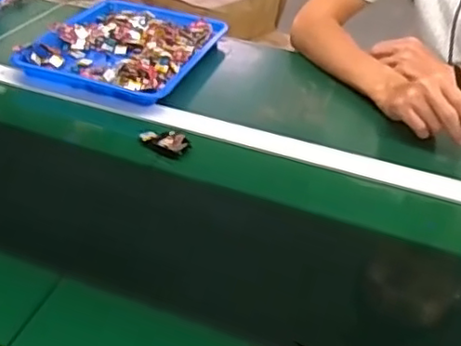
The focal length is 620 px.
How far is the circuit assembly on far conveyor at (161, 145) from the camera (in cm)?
79.4
